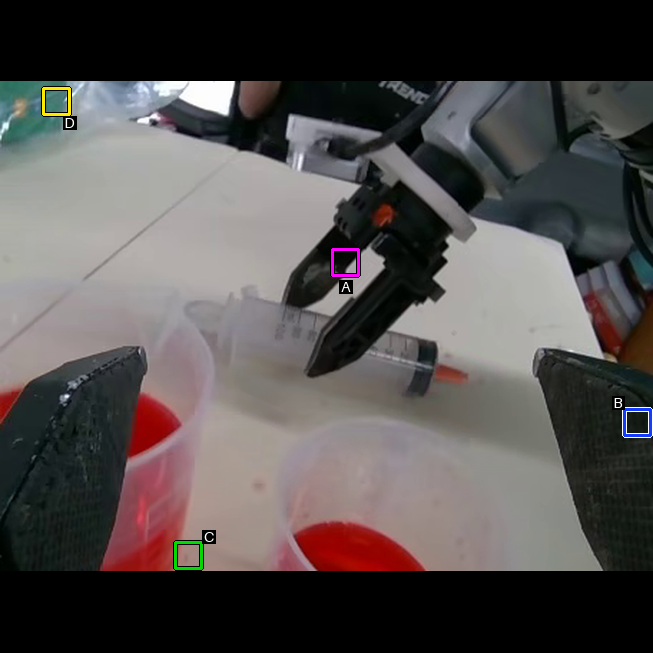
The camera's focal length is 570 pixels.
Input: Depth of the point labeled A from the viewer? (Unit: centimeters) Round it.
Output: 34
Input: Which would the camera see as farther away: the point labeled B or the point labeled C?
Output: point labeled C
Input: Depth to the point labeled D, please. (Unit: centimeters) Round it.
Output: 53
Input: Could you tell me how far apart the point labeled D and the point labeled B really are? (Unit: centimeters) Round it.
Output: 60
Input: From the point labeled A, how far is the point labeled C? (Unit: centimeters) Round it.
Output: 18
